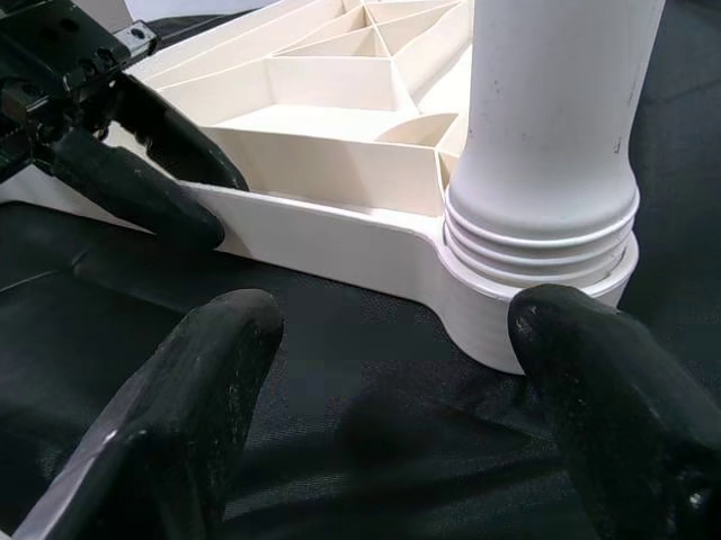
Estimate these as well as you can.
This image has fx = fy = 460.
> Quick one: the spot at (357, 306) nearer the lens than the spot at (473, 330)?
No
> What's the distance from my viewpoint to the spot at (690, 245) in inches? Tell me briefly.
Roughly 6.4 inches.
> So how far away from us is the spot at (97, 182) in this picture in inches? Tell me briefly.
Roughly 6.6 inches.
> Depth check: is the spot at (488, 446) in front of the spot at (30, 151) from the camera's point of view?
Yes
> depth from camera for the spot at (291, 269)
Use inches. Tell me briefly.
About 7.8 inches.
